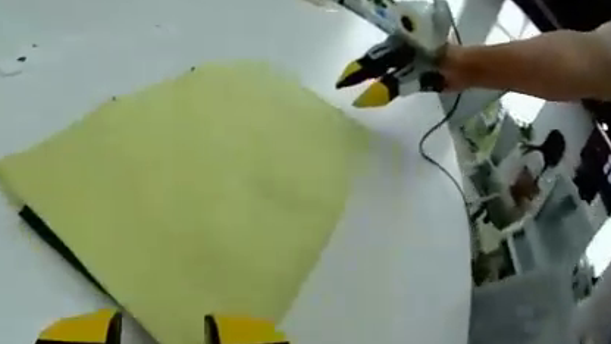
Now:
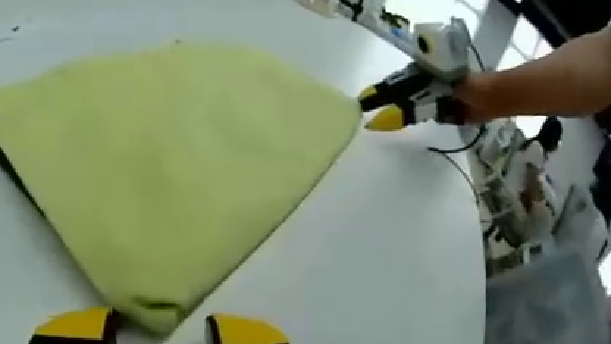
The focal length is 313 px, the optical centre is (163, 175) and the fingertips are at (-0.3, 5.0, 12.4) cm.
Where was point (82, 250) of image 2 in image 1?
[144, 315]
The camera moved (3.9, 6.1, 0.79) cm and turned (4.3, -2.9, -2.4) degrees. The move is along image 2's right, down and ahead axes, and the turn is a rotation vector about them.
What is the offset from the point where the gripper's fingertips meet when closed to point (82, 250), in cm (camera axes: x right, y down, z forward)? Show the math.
Same point in image 1: (144, 315)
Lens distortion: too large to triangulate
Depth by eye ≈ 13.6 cm
Right of the camera ≈ -3.7 cm
Down from the camera ≈ 3.4 cm
Offset = (right, down, depth) - fingertips = (-3.7, 3.4, 13.6) - (-0.3, 5.0, 12.4) = (-3.4, -1.6, 1.2) cm
If I closed now, would that point be between the fingertips? maybe
